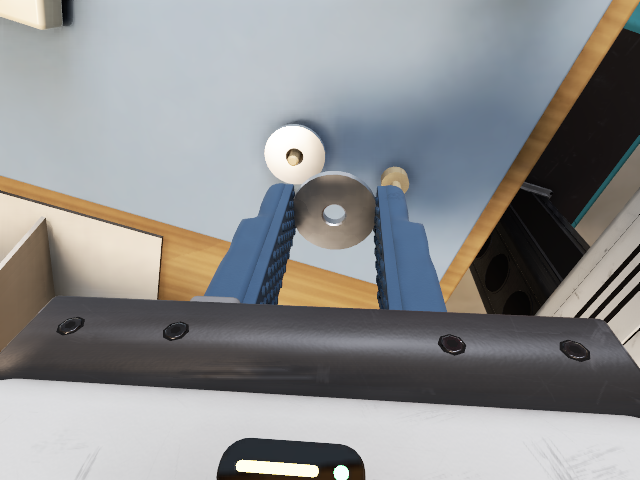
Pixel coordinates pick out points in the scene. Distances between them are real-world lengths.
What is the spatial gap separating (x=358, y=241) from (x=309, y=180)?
0.108 feet

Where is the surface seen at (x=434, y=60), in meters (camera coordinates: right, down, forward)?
(0.058, -0.090, 0.198)

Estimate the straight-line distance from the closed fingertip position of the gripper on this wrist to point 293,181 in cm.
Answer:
7.0

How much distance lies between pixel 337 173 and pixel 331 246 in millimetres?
32

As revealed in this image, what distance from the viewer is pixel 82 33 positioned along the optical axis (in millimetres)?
205

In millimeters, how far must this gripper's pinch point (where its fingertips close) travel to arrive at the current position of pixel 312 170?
65

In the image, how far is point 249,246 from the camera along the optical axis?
12.0 cm

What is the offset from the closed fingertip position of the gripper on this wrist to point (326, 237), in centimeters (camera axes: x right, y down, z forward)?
(-0.4, 1.3, -0.2)

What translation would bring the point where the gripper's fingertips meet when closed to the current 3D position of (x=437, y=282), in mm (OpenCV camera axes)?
(25, 25, -59)

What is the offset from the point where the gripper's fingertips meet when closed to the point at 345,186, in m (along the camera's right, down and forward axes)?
(0.003, -0.006, -0.015)

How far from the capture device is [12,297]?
26.9cm

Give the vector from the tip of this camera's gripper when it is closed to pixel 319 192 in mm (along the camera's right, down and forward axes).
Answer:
(-6, -4, -13)

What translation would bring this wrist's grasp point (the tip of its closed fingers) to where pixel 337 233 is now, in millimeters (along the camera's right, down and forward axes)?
(1, 11, -3)

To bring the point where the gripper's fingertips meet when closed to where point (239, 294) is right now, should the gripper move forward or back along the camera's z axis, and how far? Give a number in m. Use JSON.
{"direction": "back", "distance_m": 0.063}

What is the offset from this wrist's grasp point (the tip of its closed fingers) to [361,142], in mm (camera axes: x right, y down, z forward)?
(17, -42, 61)

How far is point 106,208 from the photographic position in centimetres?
27.5

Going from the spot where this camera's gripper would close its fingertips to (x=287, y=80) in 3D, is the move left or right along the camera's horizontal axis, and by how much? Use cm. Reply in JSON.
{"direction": "left", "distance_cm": 2.4}

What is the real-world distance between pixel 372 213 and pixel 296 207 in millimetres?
30

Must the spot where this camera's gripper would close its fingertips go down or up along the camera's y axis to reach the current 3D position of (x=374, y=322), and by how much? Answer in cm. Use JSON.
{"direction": "down", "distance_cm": 3.0}

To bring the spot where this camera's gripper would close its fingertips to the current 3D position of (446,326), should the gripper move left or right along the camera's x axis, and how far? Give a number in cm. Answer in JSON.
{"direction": "right", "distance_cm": 1.7}
